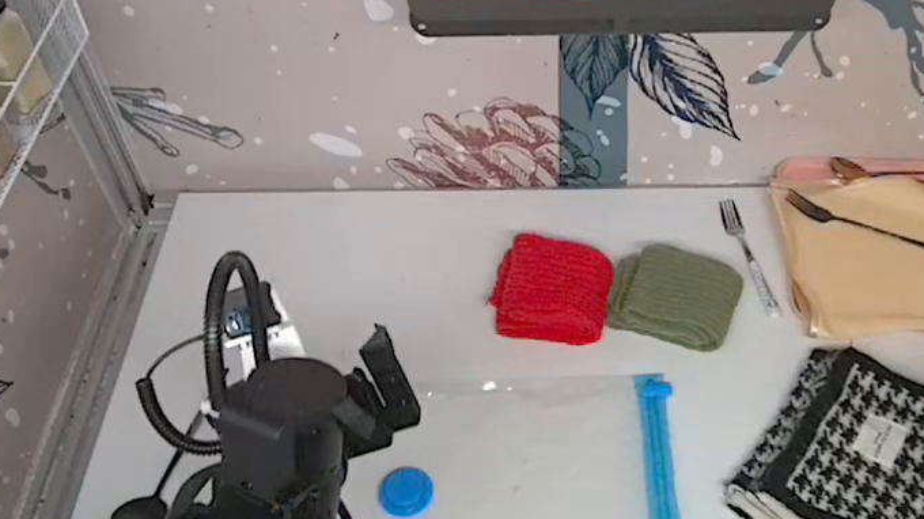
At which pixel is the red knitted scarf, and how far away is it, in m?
(553, 291), 1.086 m
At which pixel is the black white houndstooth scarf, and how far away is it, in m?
(851, 474), 0.944 m
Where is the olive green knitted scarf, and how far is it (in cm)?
(688, 298), 107.8 cm
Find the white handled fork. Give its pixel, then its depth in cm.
(731, 216), 121.2 cm
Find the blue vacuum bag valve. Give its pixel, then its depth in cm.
(405, 491), 96.7 cm
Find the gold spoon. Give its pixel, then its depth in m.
(844, 169), 1.247 m
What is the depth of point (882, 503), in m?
0.923
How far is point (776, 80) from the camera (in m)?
1.197
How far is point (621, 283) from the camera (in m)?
1.115
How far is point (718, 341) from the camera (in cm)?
106.2
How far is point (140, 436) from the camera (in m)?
1.019
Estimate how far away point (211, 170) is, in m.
1.266
